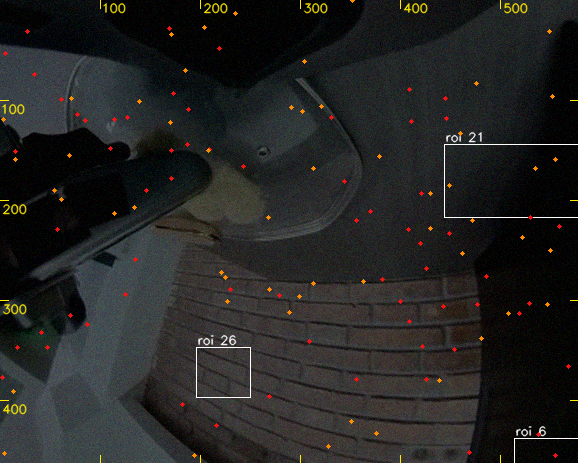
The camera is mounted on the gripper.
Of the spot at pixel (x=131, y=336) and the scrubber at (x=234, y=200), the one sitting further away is the spot at pixel (x=131, y=336).
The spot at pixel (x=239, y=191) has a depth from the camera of 132 mm.
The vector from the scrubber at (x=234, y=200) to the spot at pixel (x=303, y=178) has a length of 94 mm.
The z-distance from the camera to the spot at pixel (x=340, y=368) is 558 mm.
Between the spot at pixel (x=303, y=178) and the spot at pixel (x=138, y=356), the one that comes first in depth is the spot at pixel (x=303, y=178).
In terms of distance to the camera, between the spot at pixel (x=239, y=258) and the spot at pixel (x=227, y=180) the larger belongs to the spot at pixel (x=239, y=258).
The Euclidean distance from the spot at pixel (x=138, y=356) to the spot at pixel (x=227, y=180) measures 1115 mm.
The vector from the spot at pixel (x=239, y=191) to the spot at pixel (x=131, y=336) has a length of 1057 mm.
